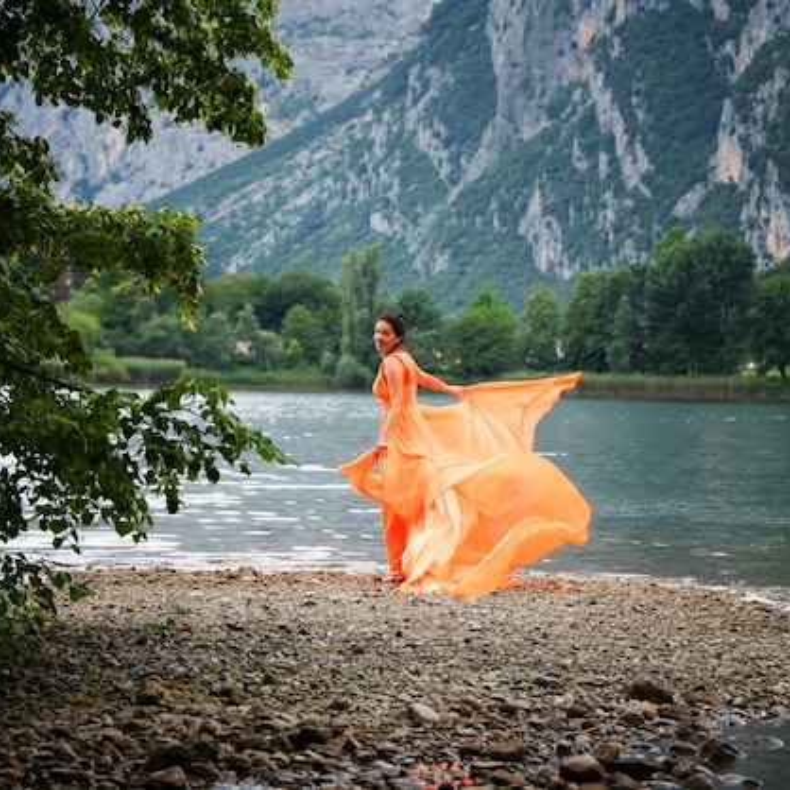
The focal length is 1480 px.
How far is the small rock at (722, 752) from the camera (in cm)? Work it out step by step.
Edge pixels: (698, 754), (741, 754)
Actual size: about 29.0 cm
Apparent size = 741 - 698 = 43 px
Distance = focal length * actual size / apparent size = 1480 * 29.0 / 43 = 998.1 cm
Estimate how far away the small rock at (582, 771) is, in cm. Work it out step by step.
Edge pixels: (558, 773), (604, 769)
Actual size: about 28.2 cm
Apparent size = sqrt((604 - 558)^2 + (773 - 769)^2) = 46 px
Distance = focal length * actual size / apparent size = 1480 * 28.2 / 46 = 907.3 cm
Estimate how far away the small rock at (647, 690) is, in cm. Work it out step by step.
Edge pixels: (624, 689), (674, 700)
Actual size: about 38.5 cm
Apparent size = sqrt((674 - 624)^2 + (700 - 689)^2) = 51 px
Distance = focal length * actual size / apparent size = 1480 * 38.5 / 51 = 1117.3 cm
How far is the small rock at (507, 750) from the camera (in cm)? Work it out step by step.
Edge pixels: (486, 751), (528, 751)
Actual size: about 27.1 cm
Apparent size = 528 - 486 = 42 px
Distance = focal length * actual size / apparent size = 1480 * 27.1 / 42 = 955.0 cm
